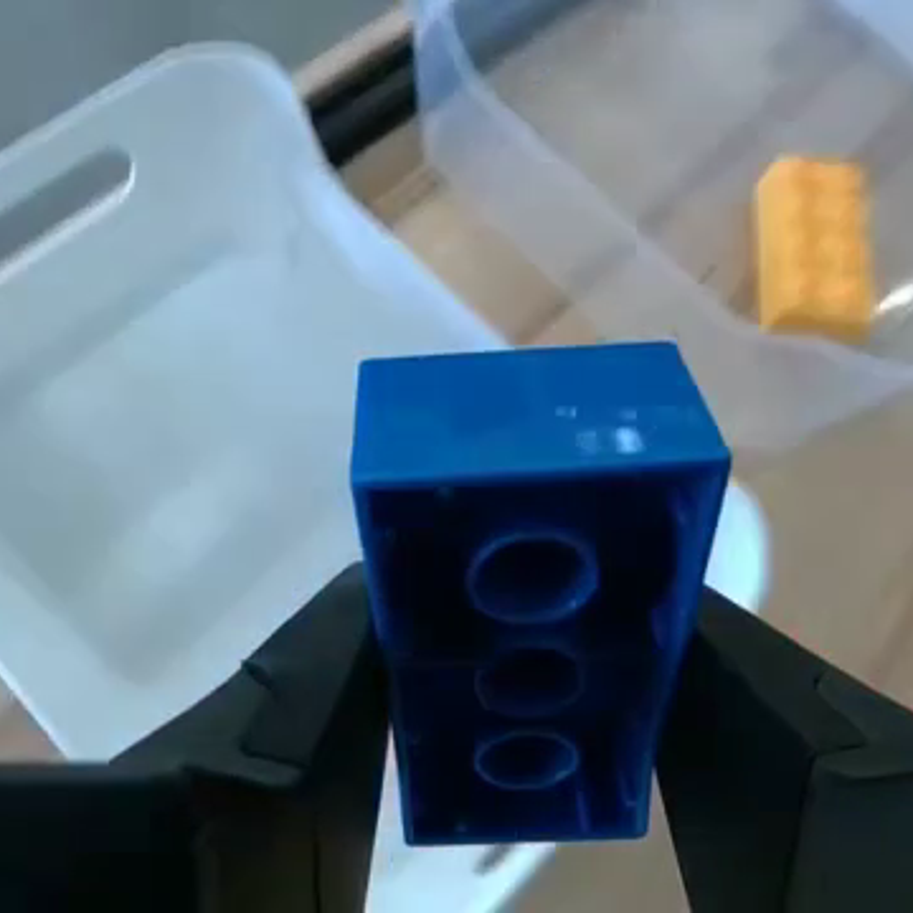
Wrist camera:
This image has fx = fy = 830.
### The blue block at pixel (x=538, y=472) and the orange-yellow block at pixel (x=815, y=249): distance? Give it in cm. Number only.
25.1

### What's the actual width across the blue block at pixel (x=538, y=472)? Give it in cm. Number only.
3.1

